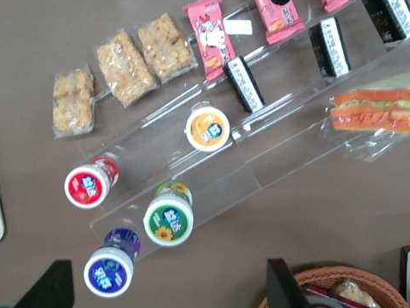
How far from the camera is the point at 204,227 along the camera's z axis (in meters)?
0.617

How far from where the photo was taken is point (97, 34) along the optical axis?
1.819 ft

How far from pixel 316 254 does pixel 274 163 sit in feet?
0.639

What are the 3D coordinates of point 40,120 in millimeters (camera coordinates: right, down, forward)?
(-293, -59, 579)

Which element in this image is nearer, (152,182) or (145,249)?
(145,249)

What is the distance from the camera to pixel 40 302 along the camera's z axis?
10.8 centimetres

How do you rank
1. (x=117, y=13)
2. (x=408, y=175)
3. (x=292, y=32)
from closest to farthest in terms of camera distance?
(x=292, y=32)
(x=117, y=13)
(x=408, y=175)

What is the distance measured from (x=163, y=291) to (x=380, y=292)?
0.392 metres

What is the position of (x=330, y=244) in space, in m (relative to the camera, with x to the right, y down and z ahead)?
(0.233, 0.169, 0.626)

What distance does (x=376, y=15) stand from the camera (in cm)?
44.6

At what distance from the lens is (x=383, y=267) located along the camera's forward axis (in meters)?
0.635

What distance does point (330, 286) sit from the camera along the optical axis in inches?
24.03

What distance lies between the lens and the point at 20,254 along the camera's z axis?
24.44 inches

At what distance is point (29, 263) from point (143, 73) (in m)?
0.428

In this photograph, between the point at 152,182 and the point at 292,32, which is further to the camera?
the point at 152,182

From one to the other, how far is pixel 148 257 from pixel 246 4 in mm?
483

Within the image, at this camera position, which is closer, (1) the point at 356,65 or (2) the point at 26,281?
(1) the point at 356,65

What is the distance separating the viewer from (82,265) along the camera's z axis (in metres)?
0.625

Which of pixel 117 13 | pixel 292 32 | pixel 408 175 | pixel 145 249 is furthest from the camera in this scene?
pixel 408 175

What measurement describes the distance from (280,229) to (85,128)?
38.9 cm

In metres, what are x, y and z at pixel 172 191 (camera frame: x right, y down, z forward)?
(-0.039, 0.045, 0.401)

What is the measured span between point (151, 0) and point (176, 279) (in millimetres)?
507

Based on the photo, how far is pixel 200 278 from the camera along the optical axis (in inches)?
24.94
